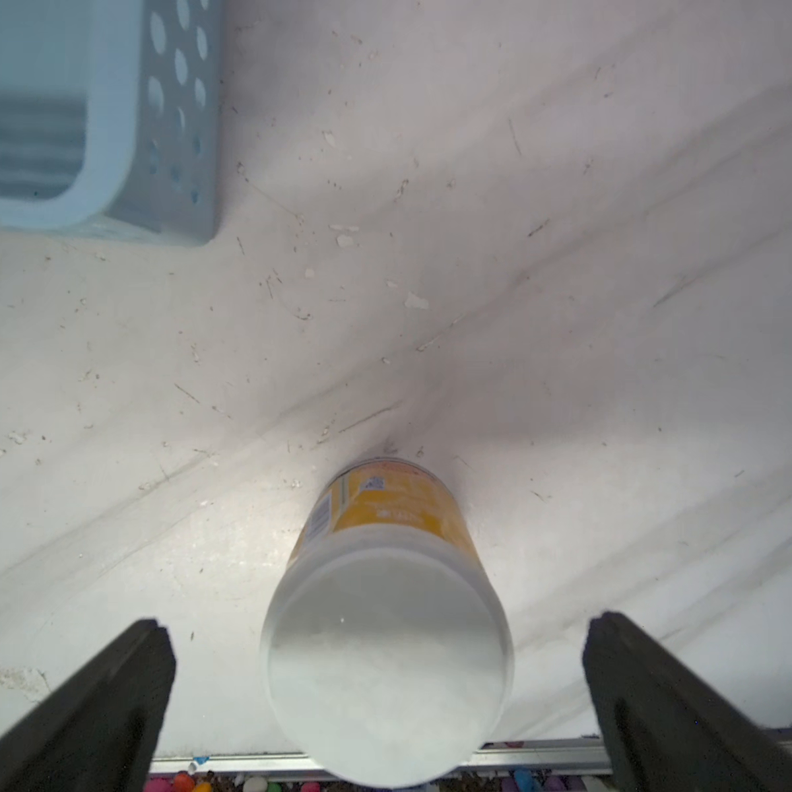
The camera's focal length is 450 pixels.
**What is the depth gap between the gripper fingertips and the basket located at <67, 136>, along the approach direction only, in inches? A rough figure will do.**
5

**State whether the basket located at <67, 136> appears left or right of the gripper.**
left

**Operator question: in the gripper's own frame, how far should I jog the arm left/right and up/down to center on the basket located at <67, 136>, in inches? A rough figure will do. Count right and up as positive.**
(-5, 4)

